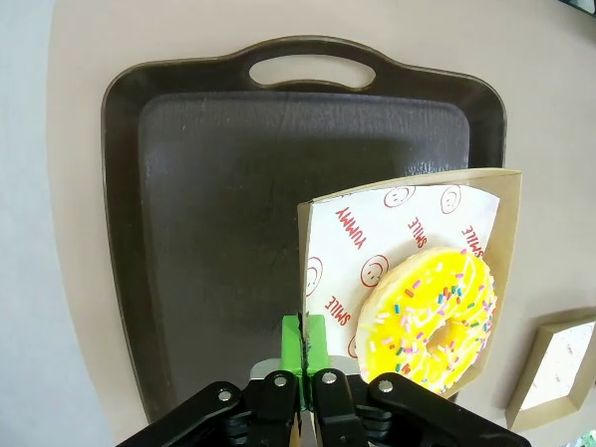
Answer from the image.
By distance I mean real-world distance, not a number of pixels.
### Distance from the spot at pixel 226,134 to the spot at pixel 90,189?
About 4.7 in.

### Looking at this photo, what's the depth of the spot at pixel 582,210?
Maybe 11.0 in.

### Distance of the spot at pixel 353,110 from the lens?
9.7 in.

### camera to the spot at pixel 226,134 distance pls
It's about 9.7 in away.

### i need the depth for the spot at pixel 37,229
It's 10.1 in away.

